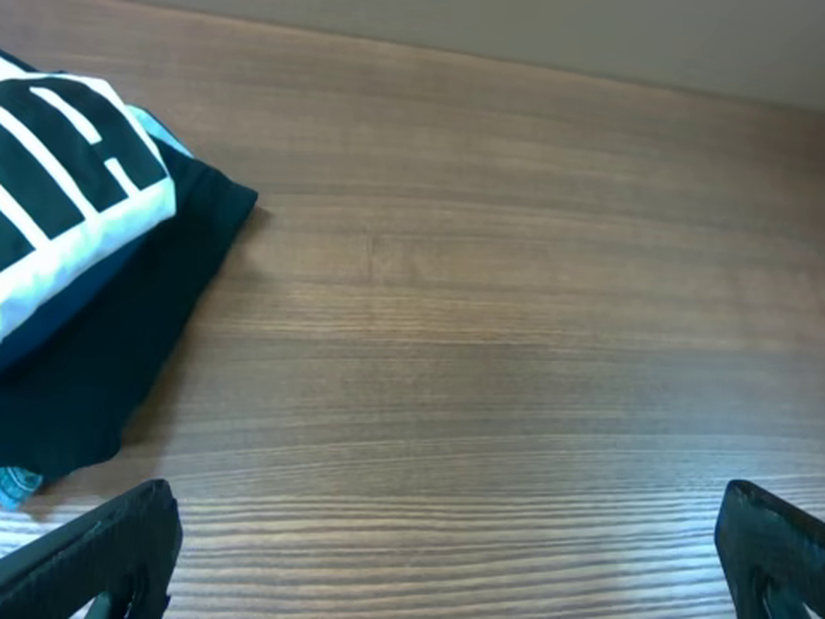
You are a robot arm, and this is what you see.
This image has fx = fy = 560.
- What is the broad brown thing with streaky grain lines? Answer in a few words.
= A wooden surface
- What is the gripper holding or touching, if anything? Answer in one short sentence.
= The gripper isn't holding anything.
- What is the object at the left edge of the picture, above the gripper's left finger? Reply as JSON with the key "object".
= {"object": "dark folded fabric with white markings"}
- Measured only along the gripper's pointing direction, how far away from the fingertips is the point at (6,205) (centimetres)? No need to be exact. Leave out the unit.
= 18
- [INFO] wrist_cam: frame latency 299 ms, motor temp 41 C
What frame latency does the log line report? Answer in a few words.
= 299 ms
